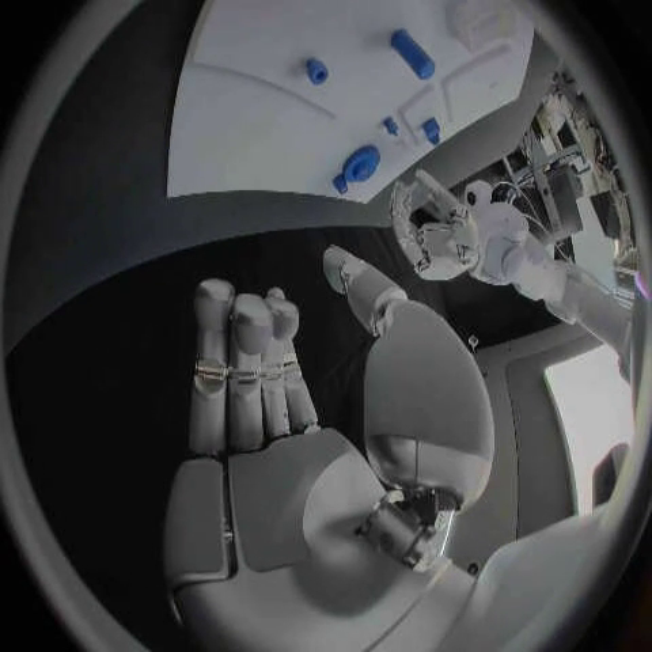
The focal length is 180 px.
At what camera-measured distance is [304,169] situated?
7.94 inches

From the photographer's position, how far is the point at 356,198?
0.355 meters

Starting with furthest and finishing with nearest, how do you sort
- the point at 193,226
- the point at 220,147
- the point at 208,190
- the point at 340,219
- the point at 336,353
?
the point at 336,353 → the point at 340,219 → the point at 193,226 → the point at 208,190 → the point at 220,147

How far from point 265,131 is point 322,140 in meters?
0.072

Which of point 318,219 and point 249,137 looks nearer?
point 249,137

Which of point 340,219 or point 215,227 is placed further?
point 340,219

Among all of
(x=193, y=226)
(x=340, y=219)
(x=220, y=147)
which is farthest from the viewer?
(x=340, y=219)

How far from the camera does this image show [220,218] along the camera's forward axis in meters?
0.208

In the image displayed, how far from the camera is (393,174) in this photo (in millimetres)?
308

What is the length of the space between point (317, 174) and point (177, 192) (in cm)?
17.9

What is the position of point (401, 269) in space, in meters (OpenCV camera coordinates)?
(0.756, -0.421, 1.578)

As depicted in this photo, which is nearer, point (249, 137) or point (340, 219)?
point (249, 137)

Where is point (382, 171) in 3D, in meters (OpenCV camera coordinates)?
(0.116, -0.232, 0.286)

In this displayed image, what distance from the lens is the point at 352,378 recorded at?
824 mm

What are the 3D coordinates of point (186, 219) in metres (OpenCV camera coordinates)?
(-0.160, -0.102, 0.170)

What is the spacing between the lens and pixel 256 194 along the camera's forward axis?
20.9 centimetres

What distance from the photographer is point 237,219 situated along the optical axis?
0.762 ft

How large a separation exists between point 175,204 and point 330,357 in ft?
2.231

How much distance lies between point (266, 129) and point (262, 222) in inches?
6.27

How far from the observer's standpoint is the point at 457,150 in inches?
10.92

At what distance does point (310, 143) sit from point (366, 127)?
2.88 inches

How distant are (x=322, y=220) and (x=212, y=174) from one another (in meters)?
0.290

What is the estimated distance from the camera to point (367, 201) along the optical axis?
39.1 cm
